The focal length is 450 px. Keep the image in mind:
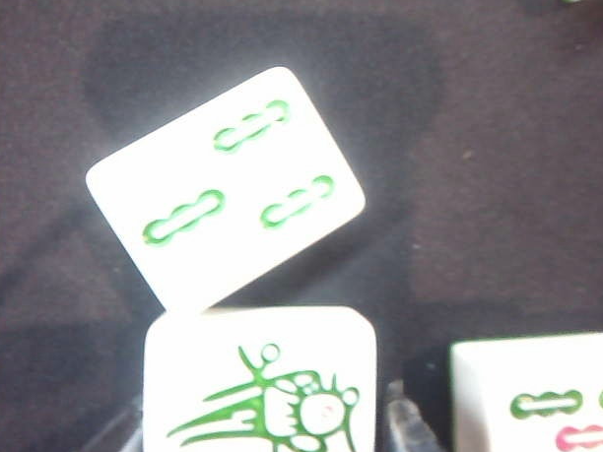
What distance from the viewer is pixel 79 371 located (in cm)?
10.2

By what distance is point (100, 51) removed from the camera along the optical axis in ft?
0.338

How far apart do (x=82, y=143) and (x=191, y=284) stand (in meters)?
0.045

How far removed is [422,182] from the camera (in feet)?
0.365

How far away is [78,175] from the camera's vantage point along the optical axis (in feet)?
0.336

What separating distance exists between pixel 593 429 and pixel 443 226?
5.3 cm

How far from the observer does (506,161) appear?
11.4 cm

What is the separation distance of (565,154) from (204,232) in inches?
3.72

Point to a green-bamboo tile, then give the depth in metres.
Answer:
(227, 188), 0.084 metres

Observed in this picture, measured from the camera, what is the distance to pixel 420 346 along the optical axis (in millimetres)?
111

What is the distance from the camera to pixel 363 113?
4.31 inches

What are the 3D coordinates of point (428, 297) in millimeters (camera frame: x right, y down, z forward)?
(32, 18, 111)

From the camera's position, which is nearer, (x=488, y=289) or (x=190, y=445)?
(x=190, y=445)

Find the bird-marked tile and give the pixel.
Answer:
(262, 394)

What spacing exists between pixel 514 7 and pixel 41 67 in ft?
0.378

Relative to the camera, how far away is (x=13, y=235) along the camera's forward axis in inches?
3.97

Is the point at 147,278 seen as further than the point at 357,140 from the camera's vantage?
No

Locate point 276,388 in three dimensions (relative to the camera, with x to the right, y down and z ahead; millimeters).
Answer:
(-5, 31, 84)
